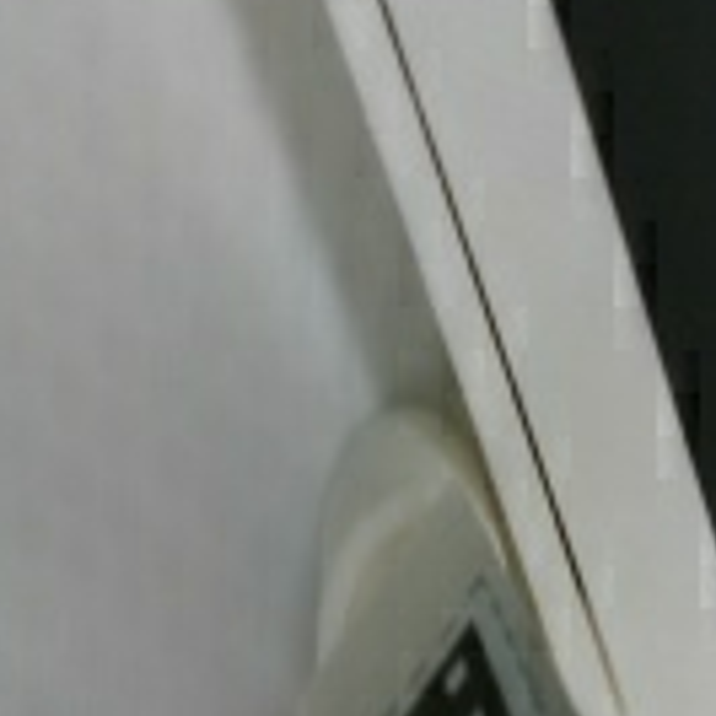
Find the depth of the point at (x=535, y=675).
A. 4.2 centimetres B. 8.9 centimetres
B

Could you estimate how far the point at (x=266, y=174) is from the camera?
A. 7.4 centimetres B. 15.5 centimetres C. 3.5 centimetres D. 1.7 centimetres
B

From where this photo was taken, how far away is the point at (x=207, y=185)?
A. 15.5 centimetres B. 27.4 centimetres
A

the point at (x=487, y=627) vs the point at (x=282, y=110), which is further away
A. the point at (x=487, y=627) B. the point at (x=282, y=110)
B

